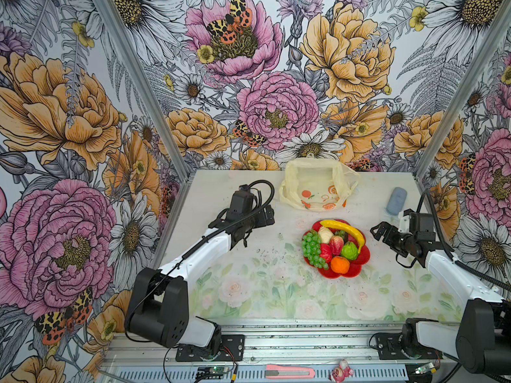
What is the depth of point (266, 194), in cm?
115.6
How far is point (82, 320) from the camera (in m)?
0.665
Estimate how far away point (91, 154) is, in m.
0.690
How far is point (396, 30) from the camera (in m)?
0.803
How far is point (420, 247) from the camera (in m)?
0.644
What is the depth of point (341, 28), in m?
0.800
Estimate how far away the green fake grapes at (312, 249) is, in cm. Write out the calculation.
True span: about 13.6 cm
Edge pixels: (307, 231), (317, 267)
Apparent span = sqrt((317 - 307)^2 + (267 - 231)^2) = 37 px
Focal length: about 250 px
Depth = focal length * true span / apparent span = 250 * 13.6 / 37 = 91.9 cm
